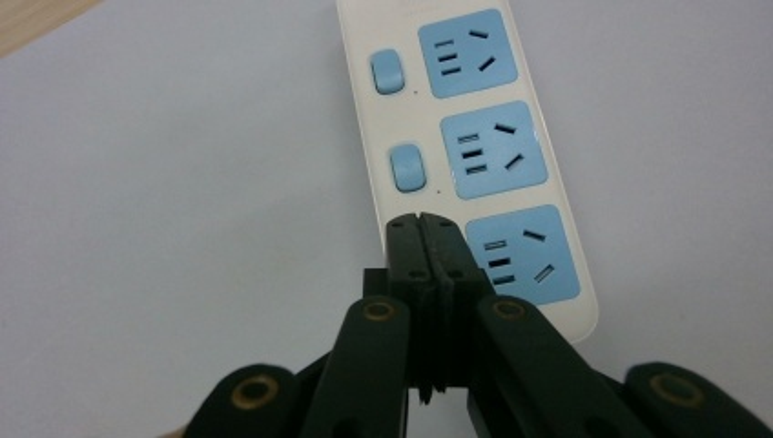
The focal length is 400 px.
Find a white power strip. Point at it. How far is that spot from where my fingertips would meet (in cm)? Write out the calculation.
Where the fingertips would meet: at (420, 245), depth: about 11.4 cm
White power strip: at (462, 166), depth: about 15.0 cm
Ahead = object depth - fingertip depth = 15.0 - 11.4 = 3.6 cm
Right of the fingertips: about 1.9 cm
Down from the fingertips: about -2.7 cm
Straight-line distance = sqrt(ahead^2 + right^2 + down^2) = sqrt(3.6^2 + 1.9^2 + (-2.7)^2) = 4.9 cm
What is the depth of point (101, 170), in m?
0.204
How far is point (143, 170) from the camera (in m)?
0.201
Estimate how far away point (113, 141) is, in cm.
20.7
